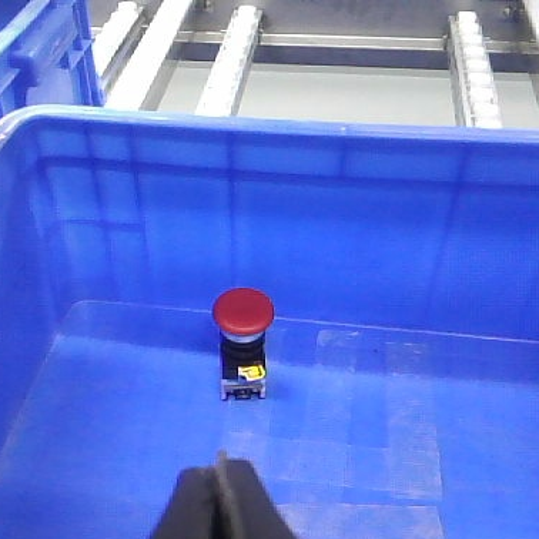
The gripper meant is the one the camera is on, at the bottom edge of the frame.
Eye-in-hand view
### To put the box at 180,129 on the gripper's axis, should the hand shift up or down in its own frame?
Up.

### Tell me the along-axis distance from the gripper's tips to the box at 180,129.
35.1 cm.

